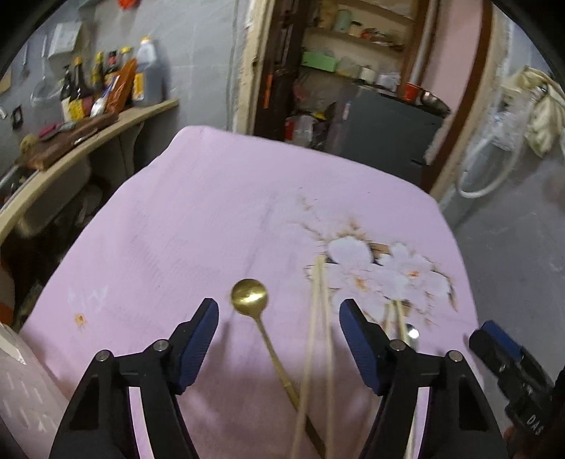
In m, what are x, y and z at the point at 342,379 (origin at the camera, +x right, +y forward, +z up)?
(0.045, 0.129, -0.095)

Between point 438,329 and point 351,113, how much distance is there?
0.915 m

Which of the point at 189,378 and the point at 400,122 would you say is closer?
the point at 189,378

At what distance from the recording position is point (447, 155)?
1.738ft

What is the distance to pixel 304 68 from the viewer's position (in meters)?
1.263

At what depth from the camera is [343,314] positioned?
0.110m

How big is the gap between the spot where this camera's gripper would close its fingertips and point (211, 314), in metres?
0.043

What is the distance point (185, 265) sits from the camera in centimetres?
17.3

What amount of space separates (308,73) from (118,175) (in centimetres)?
153.2

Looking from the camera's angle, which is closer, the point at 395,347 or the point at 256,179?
the point at 395,347

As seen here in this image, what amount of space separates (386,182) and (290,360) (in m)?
0.310

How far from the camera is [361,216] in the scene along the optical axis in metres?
0.258

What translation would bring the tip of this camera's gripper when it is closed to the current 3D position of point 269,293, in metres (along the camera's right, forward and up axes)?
(-0.007, 0.040, -0.003)

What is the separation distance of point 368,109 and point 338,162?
67.3 cm

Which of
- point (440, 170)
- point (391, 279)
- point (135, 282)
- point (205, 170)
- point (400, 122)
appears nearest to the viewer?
point (135, 282)

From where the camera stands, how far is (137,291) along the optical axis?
0.485 feet

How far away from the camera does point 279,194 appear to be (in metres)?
0.256

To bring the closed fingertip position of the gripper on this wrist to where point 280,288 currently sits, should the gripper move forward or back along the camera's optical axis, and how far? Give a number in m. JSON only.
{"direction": "forward", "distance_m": 0.045}

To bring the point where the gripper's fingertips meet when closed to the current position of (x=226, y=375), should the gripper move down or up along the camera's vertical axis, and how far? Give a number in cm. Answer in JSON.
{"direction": "down", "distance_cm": 5.1}

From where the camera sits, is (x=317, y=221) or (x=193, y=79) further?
(x=193, y=79)

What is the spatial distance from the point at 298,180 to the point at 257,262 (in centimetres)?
14.5

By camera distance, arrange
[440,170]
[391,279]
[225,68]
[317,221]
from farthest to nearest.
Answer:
[440,170] → [225,68] → [317,221] → [391,279]

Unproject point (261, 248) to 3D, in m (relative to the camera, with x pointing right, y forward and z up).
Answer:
(-0.016, 0.200, -0.002)

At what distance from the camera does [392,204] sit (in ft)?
0.935

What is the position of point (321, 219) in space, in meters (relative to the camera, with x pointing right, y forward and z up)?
(0.048, 0.241, 0.030)

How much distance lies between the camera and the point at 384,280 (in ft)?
0.647

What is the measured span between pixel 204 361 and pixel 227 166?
0.238 meters
